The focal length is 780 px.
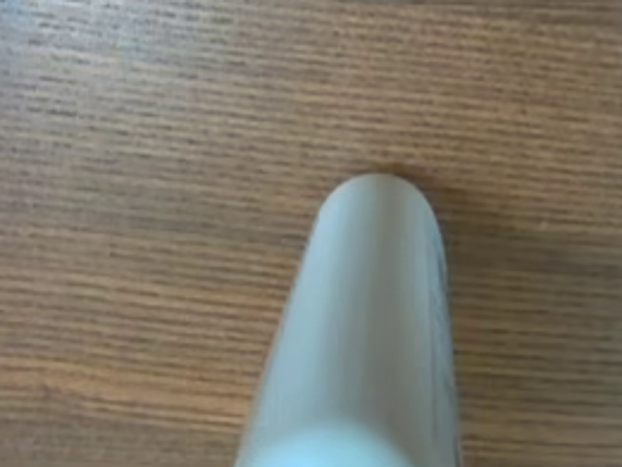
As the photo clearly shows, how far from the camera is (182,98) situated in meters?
0.160

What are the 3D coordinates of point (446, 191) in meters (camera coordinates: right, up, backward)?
(0.029, 0.009, -0.160)

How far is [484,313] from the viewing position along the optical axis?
17.0 cm

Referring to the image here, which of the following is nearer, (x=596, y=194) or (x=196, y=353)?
(x=596, y=194)

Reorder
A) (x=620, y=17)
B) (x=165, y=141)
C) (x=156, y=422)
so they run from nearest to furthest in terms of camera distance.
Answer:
(x=620, y=17) < (x=165, y=141) < (x=156, y=422)

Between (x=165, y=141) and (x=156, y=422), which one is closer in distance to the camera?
(x=165, y=141)

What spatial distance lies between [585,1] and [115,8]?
3.50 inches

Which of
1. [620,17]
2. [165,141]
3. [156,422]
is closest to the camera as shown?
[620,17]

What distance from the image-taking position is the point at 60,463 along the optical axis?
0.198 m

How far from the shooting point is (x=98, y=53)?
15.9 cm

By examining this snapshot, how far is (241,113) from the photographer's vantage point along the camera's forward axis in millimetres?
160

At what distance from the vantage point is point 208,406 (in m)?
0.187

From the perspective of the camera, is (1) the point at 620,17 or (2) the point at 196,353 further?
(2) the point at 196,353

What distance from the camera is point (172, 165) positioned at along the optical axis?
166mm

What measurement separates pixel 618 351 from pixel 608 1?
7.7 cm

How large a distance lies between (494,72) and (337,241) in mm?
50

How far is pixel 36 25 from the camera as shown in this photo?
15.9cm

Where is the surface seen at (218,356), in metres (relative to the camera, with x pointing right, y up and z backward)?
(-0.021, -0.028, -0.182)

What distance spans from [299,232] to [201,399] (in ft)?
0.162

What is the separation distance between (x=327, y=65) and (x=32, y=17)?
0.057 m

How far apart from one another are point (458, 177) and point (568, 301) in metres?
0.038

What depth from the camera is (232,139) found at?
0.532ft

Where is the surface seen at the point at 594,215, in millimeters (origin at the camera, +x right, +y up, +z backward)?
(60, 4, -158)
